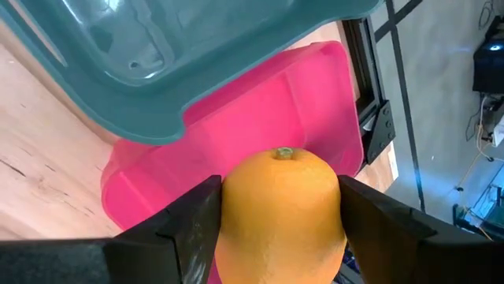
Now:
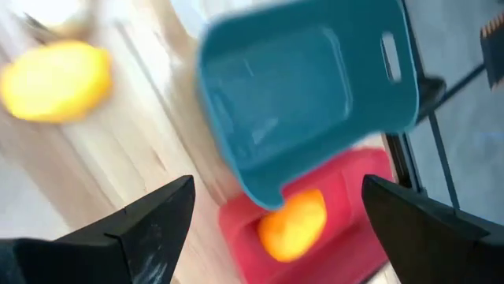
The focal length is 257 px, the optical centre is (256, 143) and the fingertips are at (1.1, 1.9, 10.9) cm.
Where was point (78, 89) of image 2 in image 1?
out of view
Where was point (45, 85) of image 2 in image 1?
out of view
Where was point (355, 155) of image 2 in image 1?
[302, 50]
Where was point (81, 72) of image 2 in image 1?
out of view
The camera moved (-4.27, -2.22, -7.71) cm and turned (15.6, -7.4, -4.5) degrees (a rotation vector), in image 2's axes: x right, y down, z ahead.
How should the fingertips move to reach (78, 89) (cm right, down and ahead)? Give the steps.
Match in image 1: out of view, so can't triangulate
Depth ≈ 16.7 cm
Right of the camera = (x − centre x) × depth / focal length = (78 − 256) × 16.7 / 257 = -11.6 cm
Down from the camera = (y − centre y) × depth / focal length = (89 − 143) × 16.7 / 257 = -3.5 cm
From the fingertips = (right, down, depth) − fingertips = (-11.6, -3.5, 16.7) − (1.1, 1.9, 10.9) = (-12.7, -5.4, 5.8) cm
Is that point where the fingertips would close? no
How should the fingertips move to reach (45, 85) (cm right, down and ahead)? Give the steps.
Match in image 1: out of view, so can't triangulate
Depth ≈ 15.9 cm
Right of the camera ≈ -13.3 cm
Down from the camera ≈ -3.6 cm
From the fingertips = (right, down, depth) − fingertips = (-13.3, -3.6, 15.9) − (1.1, 1.9, 10.9) = (-14.4, -5.5, 5.0) cm
Is that point where the fingertips would close? no
